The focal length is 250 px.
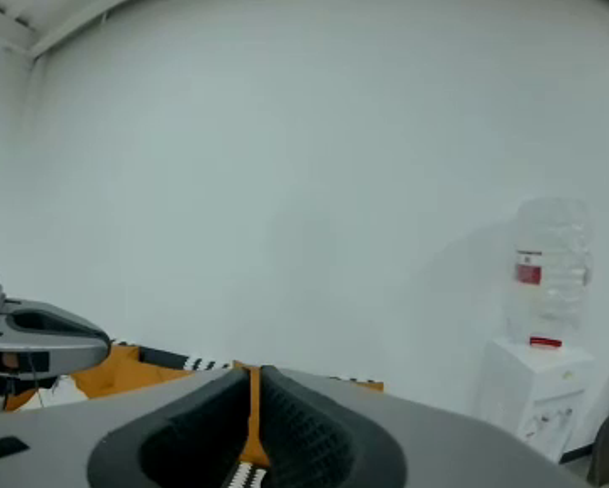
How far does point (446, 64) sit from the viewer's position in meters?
0.971

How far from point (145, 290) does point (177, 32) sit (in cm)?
148.4

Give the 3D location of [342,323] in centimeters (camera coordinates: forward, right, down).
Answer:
(101.8, 15.6, 31.8)

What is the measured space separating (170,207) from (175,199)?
0.048m

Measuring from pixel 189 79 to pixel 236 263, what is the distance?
0.982 meters

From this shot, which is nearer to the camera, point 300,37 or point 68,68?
point 300,37

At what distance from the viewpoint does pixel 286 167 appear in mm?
1043

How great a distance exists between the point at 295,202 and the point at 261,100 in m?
0.504

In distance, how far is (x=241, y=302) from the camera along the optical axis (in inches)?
41.64

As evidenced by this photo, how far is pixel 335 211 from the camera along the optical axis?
102.4 cm

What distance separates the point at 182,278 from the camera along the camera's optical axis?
108.6 cm

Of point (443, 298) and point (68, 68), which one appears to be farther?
point (68, 68)

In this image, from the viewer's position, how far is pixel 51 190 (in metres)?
1.197

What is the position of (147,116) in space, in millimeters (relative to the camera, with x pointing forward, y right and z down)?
(1114, -816, -695)

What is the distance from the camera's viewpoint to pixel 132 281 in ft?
3.661

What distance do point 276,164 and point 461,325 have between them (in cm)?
99.8

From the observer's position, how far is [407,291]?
0.993 meters

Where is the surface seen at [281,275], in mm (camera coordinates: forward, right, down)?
(1044, -91, 128)

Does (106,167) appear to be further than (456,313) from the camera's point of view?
Yes

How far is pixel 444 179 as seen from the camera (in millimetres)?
978

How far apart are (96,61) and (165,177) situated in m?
1.205
